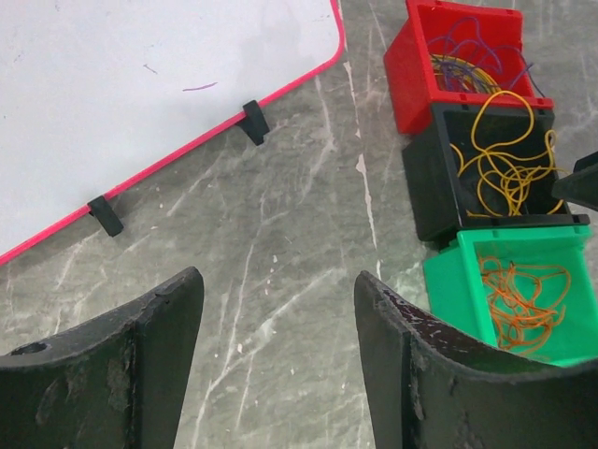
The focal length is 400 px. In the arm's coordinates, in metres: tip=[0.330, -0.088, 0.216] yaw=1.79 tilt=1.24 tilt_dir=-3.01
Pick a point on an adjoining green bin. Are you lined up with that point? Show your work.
Adjoining green bin: pixel (533, 245)
Going straight down, the gripper lands at: (225, 327)
Error right in the image ≈ 0.276 m
Error up in the image ≈ 0.080 m
Image right, in the arm's axes = (cos(yaw), sin(yaw)) = (cos(1.79), sin(1.79)) = (-0.217, 0.976)
Image up, in the arm's axes = (-sin(yaw), cos(yaw)) = (-0.976, -0.217)
Move = error right * image right + error up * image up = 0.276 * (-0.217, 0.976) + 0.080 * (-0.976, -0.217) = (-0.138, 0.252) m
Goal = tip + move = (0.330, -0.088) + (-0.138, 0.252) = (0.192, 0.164) m
Length of the move = sqrt((-0.138)^2 + 0.252^2) = 0.287 m
Lined up (within 0.02 m)? 0.287 >= 0.02, so no
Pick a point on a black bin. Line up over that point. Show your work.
Black bin: pixel (442, 192)
Going straight down, the gripper lands at: (225, 327)
Error right in the image ≈ 0.177 m
Error up in the image ≈ 0.117 m
Image right, in the arm's axes = (cos(yaw), sin(yaw)) = (cos(1.79), sin(1.79)) = (-0.217, 0.976)
Image up, in the arm's axes = (-sin(yaw), cos(yaw)) = (-0.976, -0.217)
Move = error right * image right + error up * image up = 0.177 * (-0.217, 0.976) + 0.117 * (-0.976, -0.217) = (-0.153, 0.147) m
Goal = tip + move = (0.330, -0.088) + (-0.153, 0.147) = (0.177, 0.059) m
Length of the move = sqrt((-0.153)^2 + 0.147^2) = 0.212 m
Lined up before the move (within 0.02 m)? 0.212 >= 0.02, so no
